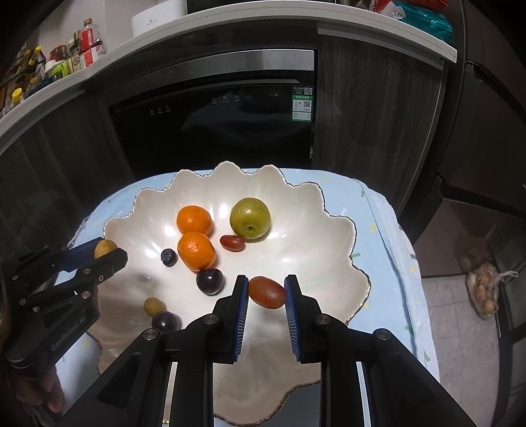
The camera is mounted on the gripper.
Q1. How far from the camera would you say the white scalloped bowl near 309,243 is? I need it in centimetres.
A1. 21.5 cm

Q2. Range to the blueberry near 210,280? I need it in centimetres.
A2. 19.1 cm

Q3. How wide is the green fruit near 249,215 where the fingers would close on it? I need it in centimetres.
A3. 4.7 cm

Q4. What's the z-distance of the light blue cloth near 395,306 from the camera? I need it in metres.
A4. 0.178 m

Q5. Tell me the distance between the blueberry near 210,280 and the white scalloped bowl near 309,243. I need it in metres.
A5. 0.110 m

